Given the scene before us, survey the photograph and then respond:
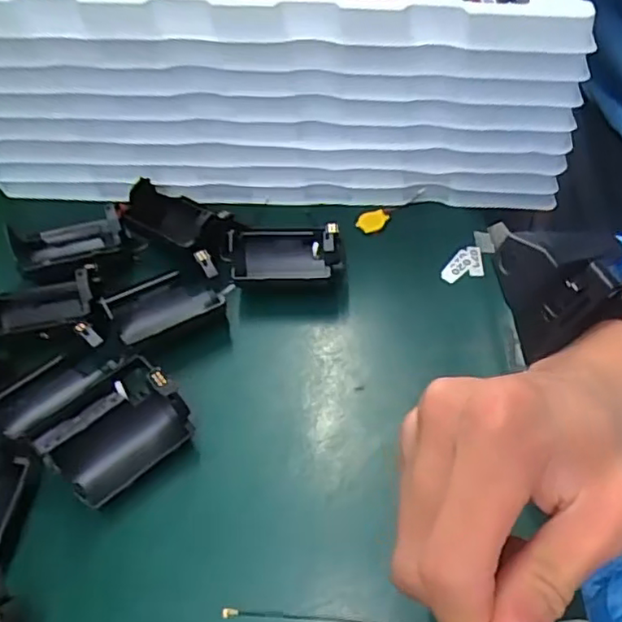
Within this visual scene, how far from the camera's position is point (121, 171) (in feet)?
1.64

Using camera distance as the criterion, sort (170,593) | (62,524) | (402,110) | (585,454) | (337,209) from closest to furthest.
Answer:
(585,454)
(170,593)
(62,524)
(402,110)
(337,209)

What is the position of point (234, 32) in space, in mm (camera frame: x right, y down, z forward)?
(-42, -169, 407)

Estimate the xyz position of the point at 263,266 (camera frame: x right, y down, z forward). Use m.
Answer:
(-0.029, -0.029, 0.442)

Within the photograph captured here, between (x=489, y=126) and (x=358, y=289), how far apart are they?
0.15 metres

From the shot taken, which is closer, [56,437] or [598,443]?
[598,443]

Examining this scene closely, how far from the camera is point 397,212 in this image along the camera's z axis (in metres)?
0.48

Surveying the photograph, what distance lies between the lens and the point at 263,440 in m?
0.36

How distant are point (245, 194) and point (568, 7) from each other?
10.37 inches

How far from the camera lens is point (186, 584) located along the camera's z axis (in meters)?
0.31

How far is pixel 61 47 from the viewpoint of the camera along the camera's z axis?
43.5cm

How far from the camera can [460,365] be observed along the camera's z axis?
0.38 meters

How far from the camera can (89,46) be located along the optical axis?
430mm

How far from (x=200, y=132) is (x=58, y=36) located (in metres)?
0.10

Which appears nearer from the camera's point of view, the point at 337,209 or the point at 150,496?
the point at 150,496

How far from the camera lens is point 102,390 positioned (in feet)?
1.21

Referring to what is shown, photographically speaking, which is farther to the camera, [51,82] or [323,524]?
[51,82]

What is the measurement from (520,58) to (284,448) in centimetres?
28.5

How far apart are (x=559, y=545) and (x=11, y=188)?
0.49 m

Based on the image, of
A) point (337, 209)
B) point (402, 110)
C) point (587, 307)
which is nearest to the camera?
point (587, 307)

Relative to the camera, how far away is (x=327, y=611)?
11.53 inches

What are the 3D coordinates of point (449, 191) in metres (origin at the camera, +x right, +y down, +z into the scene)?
(0.109, -0.091, 0.467)

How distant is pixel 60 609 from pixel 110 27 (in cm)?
33.5
